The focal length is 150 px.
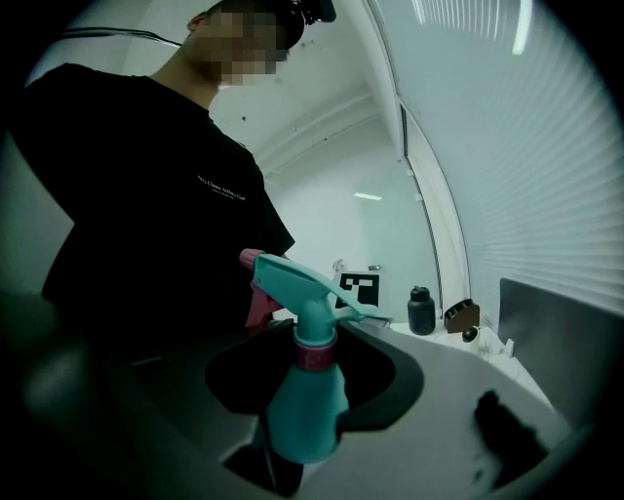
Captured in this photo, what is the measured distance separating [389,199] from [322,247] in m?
1.219

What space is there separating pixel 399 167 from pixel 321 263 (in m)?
1.797

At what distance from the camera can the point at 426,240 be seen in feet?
4.902

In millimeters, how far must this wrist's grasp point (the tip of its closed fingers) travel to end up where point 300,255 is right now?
2492

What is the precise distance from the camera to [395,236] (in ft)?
5.664

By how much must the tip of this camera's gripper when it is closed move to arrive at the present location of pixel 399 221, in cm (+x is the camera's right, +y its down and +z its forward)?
(109.4, -39.5, 157.7)

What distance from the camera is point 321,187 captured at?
2342mm

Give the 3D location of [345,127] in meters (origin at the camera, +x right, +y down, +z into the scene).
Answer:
(0.545, -2.020, 2.020)

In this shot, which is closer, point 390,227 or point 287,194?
point 390,227

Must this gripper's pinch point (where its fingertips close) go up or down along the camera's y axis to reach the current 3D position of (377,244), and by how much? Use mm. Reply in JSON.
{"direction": "up", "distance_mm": 102}

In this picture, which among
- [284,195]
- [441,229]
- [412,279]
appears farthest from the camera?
[284,195]

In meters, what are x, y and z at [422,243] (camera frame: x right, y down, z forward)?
(1.316, -0.056, 1.526)

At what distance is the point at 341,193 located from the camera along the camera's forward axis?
6.999 ft

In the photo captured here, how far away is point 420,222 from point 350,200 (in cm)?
99.6

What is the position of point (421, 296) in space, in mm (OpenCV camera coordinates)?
(514, 228, 585)

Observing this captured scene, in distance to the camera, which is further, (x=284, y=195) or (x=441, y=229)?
(x=284, y=195)

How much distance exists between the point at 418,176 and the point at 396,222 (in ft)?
2.019

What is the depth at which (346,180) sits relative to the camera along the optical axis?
81.78 inches

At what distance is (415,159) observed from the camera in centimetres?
124.2

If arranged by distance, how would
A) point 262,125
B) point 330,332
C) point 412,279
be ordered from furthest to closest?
point 262,125 → point 412,279 → point 330,332

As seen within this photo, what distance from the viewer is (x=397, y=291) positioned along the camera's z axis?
68.12 inches

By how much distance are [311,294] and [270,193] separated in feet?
10.964

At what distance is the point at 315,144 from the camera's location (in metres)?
2.387

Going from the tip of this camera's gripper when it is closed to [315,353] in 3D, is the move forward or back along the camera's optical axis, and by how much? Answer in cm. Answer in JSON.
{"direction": "back", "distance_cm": 2.6}

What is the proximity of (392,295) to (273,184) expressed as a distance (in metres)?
3.058

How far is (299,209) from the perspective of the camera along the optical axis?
2.599 meters

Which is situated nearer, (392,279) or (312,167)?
(392,279)
